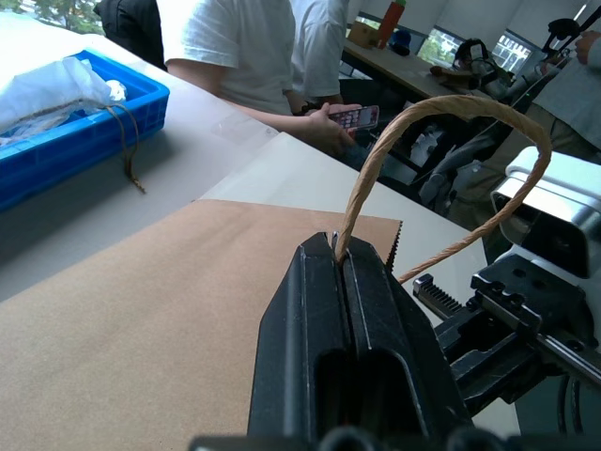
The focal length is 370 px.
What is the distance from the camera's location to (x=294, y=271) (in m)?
0.074

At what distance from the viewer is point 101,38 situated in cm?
68.6

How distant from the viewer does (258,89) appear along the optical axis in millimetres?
882

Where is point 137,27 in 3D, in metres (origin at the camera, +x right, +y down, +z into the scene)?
(-0.355, -0.438, 0.808)

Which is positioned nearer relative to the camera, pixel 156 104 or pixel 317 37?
pixel 156 104

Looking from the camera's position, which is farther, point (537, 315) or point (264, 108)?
point (264, 108)

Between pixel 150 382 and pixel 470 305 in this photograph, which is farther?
pixel 470 305

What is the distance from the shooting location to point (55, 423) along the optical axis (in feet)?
0.350

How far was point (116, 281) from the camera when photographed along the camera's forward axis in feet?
0.495

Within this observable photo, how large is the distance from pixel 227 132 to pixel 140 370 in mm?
503

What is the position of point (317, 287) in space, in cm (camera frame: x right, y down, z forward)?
(0.3, 1.1, 6.9)

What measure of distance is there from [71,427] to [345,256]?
94mm

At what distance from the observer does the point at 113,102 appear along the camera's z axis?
1.348ft

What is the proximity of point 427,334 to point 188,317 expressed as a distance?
0.317 ft

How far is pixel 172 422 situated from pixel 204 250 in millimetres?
77

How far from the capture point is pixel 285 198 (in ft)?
1.631

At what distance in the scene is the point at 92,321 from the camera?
13.6 cm

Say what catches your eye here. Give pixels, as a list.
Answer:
- handle (449, 106)
